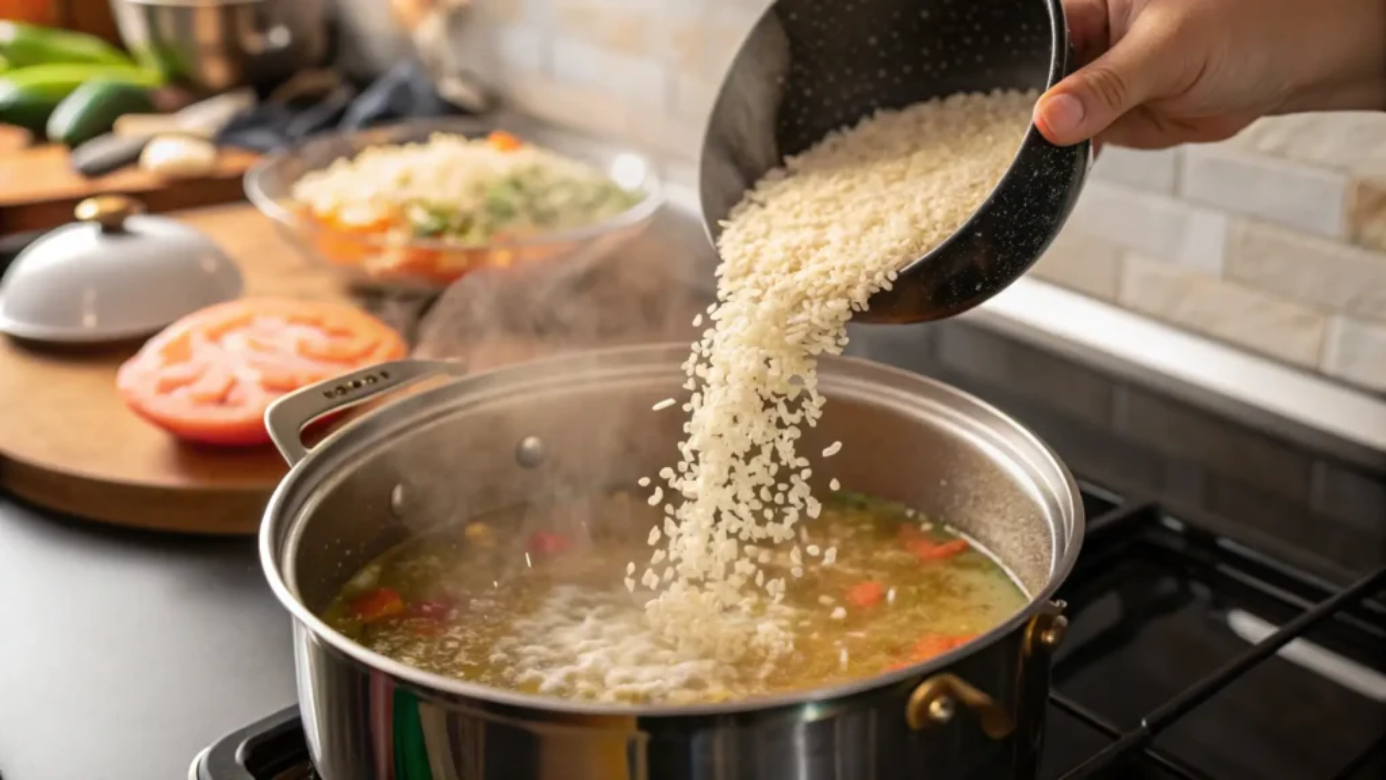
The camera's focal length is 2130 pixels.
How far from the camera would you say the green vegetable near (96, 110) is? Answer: Around 144.7 cm
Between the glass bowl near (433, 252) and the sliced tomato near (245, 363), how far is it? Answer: Around 14.7 cm
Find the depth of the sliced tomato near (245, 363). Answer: Around 102.2 cm
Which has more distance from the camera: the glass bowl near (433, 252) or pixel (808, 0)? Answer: The glass bowl near (433, 252)
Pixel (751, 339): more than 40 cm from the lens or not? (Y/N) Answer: Y
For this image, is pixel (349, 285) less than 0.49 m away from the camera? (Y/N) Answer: N
